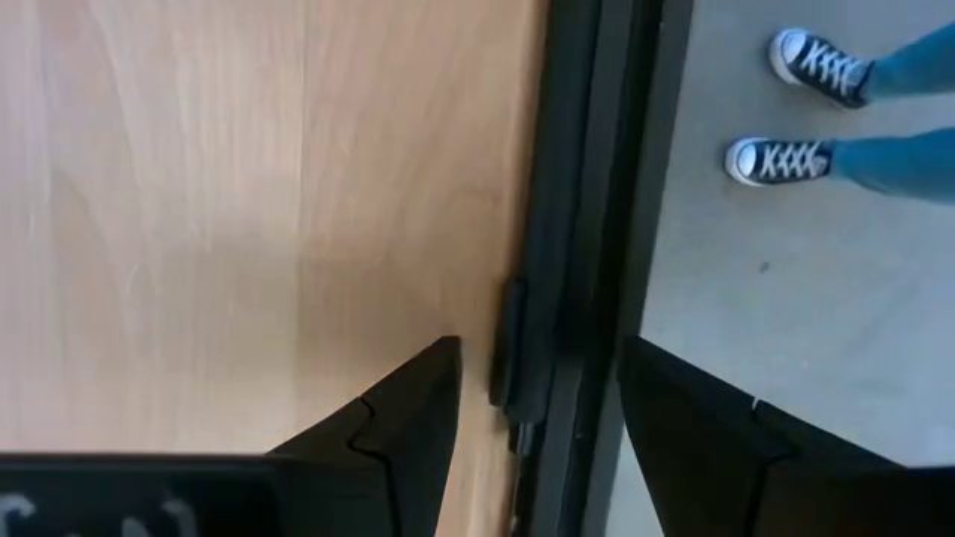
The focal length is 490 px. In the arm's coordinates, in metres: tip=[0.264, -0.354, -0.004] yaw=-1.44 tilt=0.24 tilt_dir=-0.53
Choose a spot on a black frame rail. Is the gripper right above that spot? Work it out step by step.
Black frame rail: pixel (575, 224)
Where the gripper would land: (526, 357)
Error right in the image ~ 0.010 m
Error up in the image ~ 0.030 m
Image right, in the arm's axes = (cos(yaw), sin(yaw)) = (cos(-1.44), sin(-1.44)) = (0.130, -0.991)
Image up, in the arm's axes = (-sin(yaw), cos(yaw)) = (0.991, 0.130)
Move = error right * image right + error up * image up = 0.010 * (0.130, -0.991) + 0.030 * (0.991, 0.130) = (0.031, -0.006) m
Goal = tip + move = (0.264, -0.354) + (0.031, -0.006) = (0.295, -0.360) m
Distance to move = sqrt(0.031**2 + (-0.006)**2) = 0.032 m
Lined up (within 0.02 m)? 0.032 >= 0.02, so no
